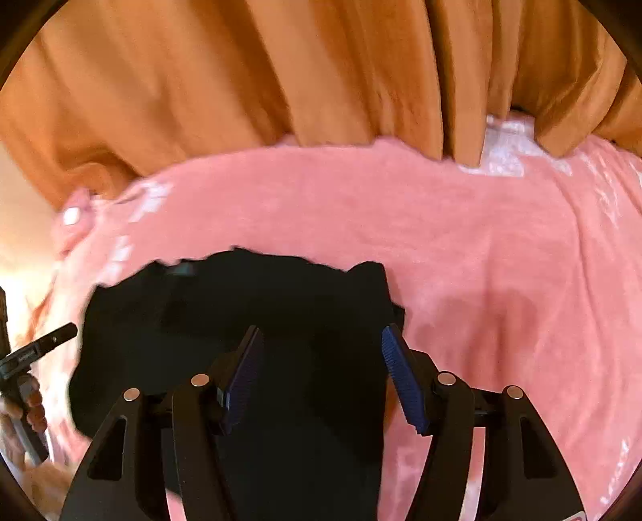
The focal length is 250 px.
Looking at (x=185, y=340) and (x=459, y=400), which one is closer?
(x=459, y=400)

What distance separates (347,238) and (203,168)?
11.30 inches

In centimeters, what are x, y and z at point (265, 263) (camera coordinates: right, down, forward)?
(-5.2, -0.7, 22.2)

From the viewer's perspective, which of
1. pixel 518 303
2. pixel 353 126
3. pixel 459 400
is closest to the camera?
pixel 459 400

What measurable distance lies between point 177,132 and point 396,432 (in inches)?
18.44

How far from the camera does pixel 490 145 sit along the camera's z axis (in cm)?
26.2

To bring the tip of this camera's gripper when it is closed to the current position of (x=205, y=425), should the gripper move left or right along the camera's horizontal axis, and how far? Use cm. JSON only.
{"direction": "left", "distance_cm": 3.4}

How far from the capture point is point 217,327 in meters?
0.191

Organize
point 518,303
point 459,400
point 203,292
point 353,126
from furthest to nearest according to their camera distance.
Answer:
point 353,126 → point 203,292 → point 518,303 → point 459,400

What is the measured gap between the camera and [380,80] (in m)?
0.220

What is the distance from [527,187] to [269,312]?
1.062ft

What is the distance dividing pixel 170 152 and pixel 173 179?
53 mm

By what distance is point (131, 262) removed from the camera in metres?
0.301

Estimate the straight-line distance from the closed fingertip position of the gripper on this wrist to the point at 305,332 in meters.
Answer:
0.055

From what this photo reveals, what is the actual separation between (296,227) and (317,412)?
18.1cm

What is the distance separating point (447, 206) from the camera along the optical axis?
23.2 centimetres

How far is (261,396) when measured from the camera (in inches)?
6.26

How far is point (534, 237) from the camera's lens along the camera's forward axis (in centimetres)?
18.3

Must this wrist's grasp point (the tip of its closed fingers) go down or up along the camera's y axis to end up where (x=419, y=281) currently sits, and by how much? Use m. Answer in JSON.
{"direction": "up", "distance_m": 0.028}

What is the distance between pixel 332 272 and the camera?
0.208 meters

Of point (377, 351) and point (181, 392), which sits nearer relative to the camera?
point (181, 392)

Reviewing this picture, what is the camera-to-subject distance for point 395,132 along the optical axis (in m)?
0.279

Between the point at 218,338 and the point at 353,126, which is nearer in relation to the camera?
the point at 218,338

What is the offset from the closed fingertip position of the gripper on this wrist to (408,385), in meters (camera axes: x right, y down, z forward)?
(0.031, 0.006, -0.049)

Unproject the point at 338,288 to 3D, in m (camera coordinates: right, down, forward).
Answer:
(0.014, 0.014, 0.199)

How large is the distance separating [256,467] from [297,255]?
0.188 m

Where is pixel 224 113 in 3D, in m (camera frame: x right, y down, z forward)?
(-0.136, -0.220, 0.276)
